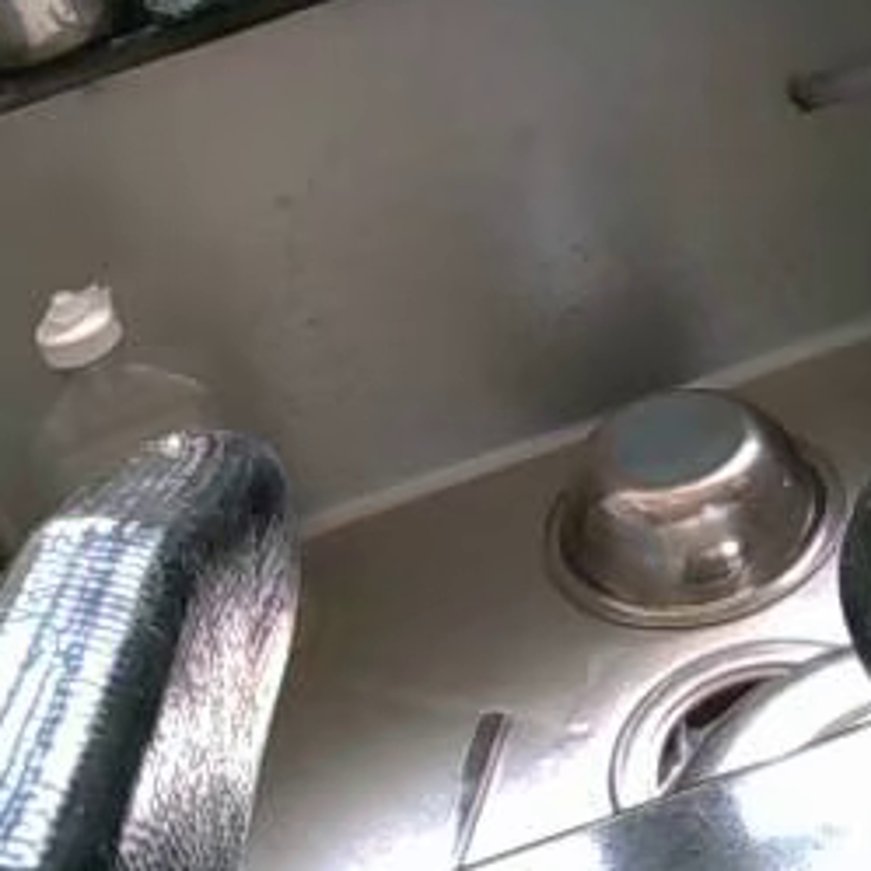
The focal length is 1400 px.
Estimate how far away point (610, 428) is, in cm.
57.8
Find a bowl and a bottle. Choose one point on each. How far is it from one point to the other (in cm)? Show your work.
Bowl: pixel (687, 501), depth: about 53.4 cm
Bottle: pixel (110, 386), depth: about 50.3 cm
Gap in the image plane: about 21.7 cm
Depth gap = 53.4 - 50.3 = 3.1 cm
Distance = sqrt(gap in the image plane^2 + depth gap^2) = sqrt(21.7^2 + 3.1^2) = 21.9 cm
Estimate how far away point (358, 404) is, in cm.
61.0
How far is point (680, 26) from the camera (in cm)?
55.9
